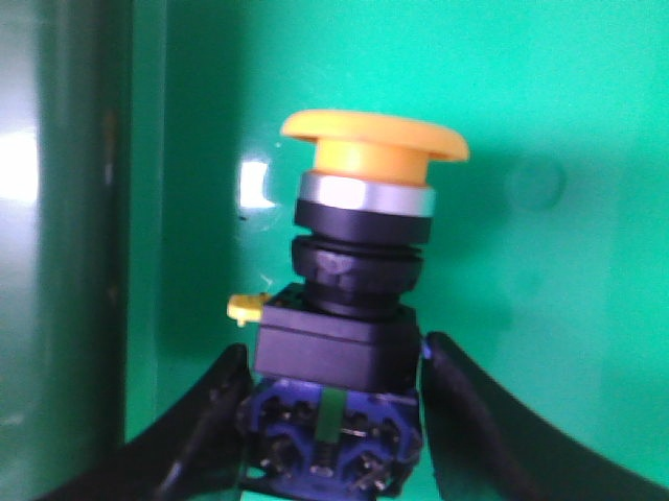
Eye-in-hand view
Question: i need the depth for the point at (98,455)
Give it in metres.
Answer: 0.10 m

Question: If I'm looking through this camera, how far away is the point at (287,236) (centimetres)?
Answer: 15 cm

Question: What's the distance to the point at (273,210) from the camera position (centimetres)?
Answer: 15 cm

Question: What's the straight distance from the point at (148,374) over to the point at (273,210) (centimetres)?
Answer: 6 cm

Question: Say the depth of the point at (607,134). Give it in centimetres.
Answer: 15 cm

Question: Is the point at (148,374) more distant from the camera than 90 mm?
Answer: yes

